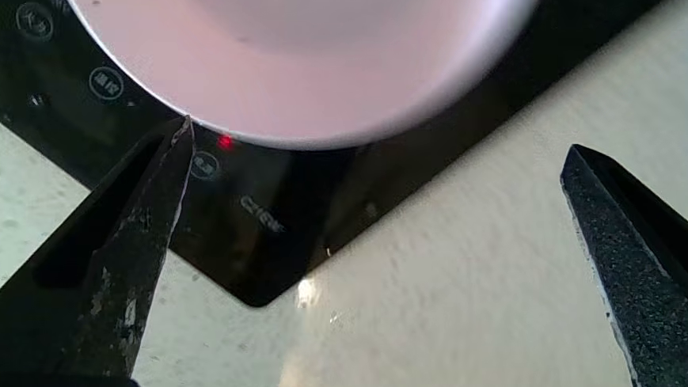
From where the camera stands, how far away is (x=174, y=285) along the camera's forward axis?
9.80 inches

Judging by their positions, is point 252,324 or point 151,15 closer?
point 151,15

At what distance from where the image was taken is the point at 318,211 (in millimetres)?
226

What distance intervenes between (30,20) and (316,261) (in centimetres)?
15.1

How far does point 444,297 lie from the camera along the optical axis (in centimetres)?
25.9

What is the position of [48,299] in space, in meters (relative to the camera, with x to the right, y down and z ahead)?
(-0.043, 0.015, 0.074)

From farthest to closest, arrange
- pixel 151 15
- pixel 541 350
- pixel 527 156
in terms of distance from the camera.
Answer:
pixel 541 350, pixel 527 156, pixel 151 15

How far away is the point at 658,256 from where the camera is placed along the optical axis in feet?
0.288

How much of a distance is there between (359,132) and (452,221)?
9.7 cm

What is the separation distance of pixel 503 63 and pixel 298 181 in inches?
3.74

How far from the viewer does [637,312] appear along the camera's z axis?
0.304 ft

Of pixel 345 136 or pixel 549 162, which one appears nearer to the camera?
pixel 345 136

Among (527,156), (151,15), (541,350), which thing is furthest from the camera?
(541,350)

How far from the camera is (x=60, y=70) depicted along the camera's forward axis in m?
0.185

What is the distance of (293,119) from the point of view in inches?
6.08

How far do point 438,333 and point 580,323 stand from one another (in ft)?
0.244

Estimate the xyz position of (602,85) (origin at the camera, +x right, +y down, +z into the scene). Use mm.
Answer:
(103, -43, 202)

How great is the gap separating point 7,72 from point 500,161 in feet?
0.648

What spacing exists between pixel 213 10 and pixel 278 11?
0.021 m

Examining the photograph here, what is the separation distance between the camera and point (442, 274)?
0.251m

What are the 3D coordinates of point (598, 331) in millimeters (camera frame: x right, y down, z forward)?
(135, 73, 275)

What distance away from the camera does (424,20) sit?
160 millimetres

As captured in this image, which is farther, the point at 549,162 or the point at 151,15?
the point at 549,162
